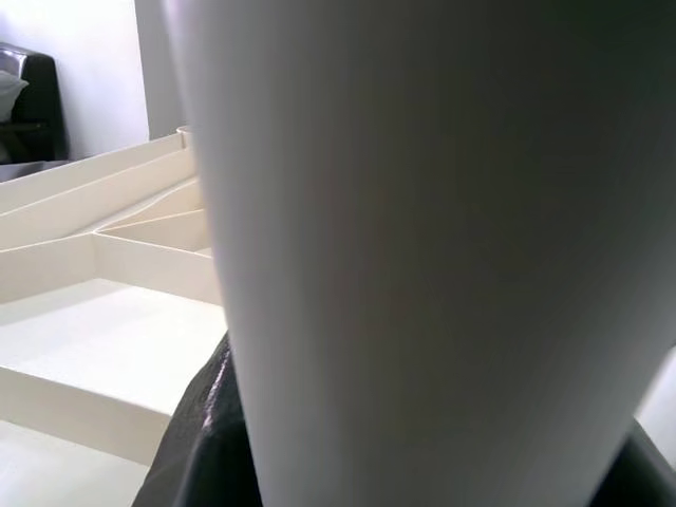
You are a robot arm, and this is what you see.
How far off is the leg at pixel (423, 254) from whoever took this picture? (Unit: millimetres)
Approx. 61 millimetres
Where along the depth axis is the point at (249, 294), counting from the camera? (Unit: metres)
Approx. 0.073 metres
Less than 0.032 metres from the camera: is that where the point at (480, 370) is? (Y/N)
N
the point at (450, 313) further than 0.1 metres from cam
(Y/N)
N
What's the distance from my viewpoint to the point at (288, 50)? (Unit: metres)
Approx. 0.055 metres
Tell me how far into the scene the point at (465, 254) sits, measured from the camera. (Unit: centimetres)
Approx. 6.0 centimetres
